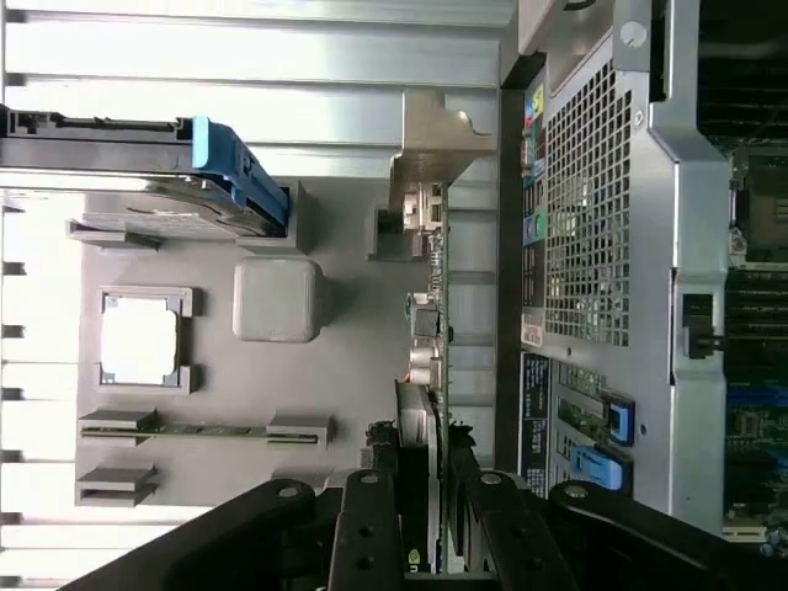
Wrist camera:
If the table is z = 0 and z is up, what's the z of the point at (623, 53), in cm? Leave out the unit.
15

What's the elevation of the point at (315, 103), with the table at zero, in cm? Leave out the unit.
0

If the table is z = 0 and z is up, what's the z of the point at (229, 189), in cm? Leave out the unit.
13

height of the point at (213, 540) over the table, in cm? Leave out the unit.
22

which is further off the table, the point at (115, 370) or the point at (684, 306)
point at (684, 306)

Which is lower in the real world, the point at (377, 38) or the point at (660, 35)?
point at (377, 38)

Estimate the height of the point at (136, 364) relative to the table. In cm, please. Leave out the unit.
2

